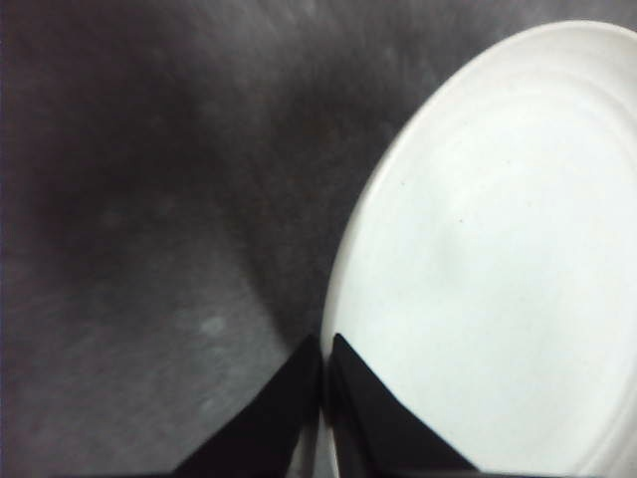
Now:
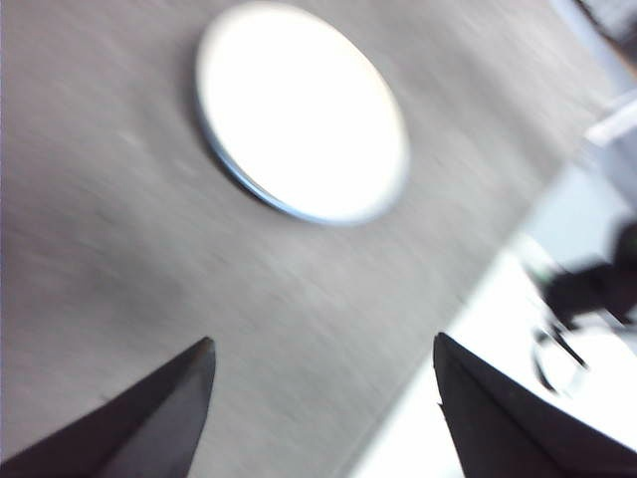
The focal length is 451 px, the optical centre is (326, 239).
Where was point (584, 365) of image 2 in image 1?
out of view
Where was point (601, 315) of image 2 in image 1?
out of view
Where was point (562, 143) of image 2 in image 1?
out of view
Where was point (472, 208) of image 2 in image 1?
out of view
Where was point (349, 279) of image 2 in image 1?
out of view
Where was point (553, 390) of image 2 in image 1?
out of view
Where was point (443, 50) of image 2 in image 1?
out of view
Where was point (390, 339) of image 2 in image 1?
out of view
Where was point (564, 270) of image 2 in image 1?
out of view
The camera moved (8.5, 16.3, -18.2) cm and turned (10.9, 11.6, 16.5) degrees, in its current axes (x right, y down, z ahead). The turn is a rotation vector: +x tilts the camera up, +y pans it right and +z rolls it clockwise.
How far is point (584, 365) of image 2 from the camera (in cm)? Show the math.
Same point in image 1: out of view, so can't triangulate
Depth ≈ 50.3 cm
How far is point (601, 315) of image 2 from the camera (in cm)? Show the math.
Same point in image 1: out of view, so can't triangulate
Depth ≈ 44.1 cm
